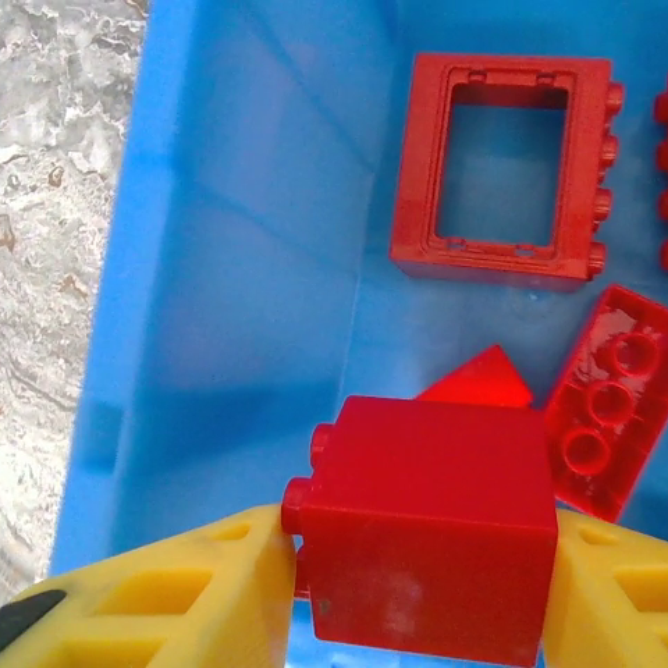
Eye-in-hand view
Input: Reading the image from its left edge, does the red square brick at [427, 535] come later than the upturned red brick at [625, 397]?
Output: No.
Input: Compared with panning right, does panning the camera left carry less or more chance of the upturned red brick at [625, 397] blocking the middle of the view?
Output: Less.
Input: Would a student be correct in claiming the camera is closer to the red square brick at [427, 535] than to the upturned red brick at [625, 397]?
Output: Yes.
